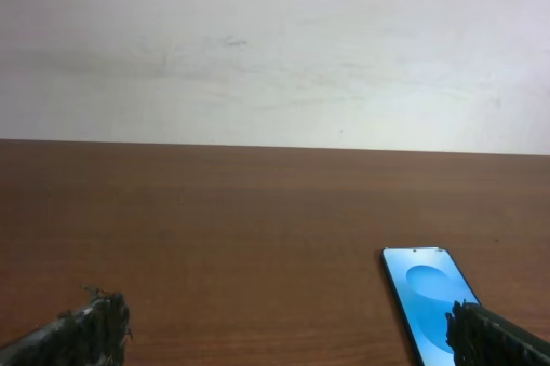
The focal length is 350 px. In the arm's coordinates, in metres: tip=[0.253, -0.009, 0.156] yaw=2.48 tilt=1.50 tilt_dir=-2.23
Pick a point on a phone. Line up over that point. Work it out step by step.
Phone: pixel (430, 285)
Spot straight below the gripper: below the image
Error right in the image: about 0.138 m
Error up in the image: about 0.185 m
Image right, in the arm's axes = (cos(yaw), sin(yaw)) = (cos(2.48), sin(2.48)) = (-0.789, 0.614)
Image up, in the arm's axes = (-sin(yaw), cos(yaw)) = (-0.614, -0.789)
Move = error right * image right + error up * image up = 0.138 * (-0.789, 0.614) + 0.185 * (-0.614, -0.789) = (-0.222, -0.061) m
Goal = tip + move = (0.253, -0.009) + (-0.222, -0.061) = (0.031, -0.070) m
Distance to move = sqrt((-0.222)^2 + (-0.061)^2) = 0.230 m
Lined up before the move (within 0.02 m)? 0.230 >= 0.02, so no
